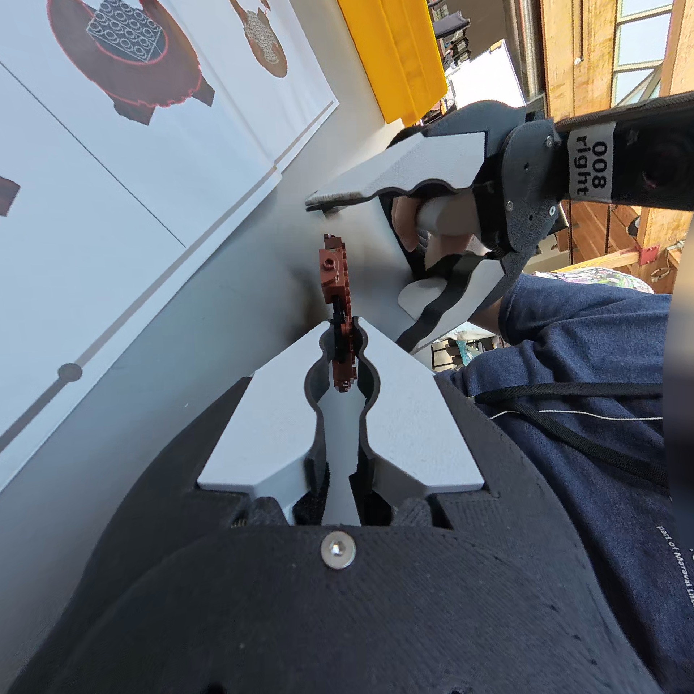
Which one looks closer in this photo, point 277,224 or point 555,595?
point 555,595

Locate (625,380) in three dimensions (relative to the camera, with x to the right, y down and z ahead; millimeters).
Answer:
(288, 35, 301)

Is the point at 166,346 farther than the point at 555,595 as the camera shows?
Yes

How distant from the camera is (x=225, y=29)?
16.7cm

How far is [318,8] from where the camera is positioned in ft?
1.063

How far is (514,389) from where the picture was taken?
0.336m

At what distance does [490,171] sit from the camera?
17.1 centimetres

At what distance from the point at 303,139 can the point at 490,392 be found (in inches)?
12.88

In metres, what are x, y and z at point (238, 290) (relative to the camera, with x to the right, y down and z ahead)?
(-0.050, -0.026, 0.134)

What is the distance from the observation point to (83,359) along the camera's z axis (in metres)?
0.080

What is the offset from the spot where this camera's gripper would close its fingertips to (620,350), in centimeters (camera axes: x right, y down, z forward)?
(30.0, 1.8, 16.6)

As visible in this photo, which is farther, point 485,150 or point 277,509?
point 485,150

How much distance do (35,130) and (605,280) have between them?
84.20 inches

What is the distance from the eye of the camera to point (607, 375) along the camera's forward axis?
0.311 metres

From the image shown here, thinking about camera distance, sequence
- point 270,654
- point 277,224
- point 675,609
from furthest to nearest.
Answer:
point 675,609 > point 277,224 > point 270,654

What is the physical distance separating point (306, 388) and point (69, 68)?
123 millimetres

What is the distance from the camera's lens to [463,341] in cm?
186.3

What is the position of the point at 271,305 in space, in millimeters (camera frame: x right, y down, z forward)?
(-39, -21, 150)

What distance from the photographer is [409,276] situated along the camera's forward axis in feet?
1.347

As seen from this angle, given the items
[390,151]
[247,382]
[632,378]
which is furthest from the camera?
[632,378]

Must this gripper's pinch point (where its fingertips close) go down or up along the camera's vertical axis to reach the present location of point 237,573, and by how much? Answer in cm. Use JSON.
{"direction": "down", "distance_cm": 5.1}

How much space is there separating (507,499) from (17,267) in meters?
0.128

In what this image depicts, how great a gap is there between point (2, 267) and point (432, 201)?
206 mm

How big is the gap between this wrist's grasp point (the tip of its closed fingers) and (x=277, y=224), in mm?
72

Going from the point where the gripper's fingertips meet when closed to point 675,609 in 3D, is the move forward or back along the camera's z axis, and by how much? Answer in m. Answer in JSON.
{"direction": "forward", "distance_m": 0.054}

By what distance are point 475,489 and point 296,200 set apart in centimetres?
19.5

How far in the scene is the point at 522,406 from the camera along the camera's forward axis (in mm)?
324
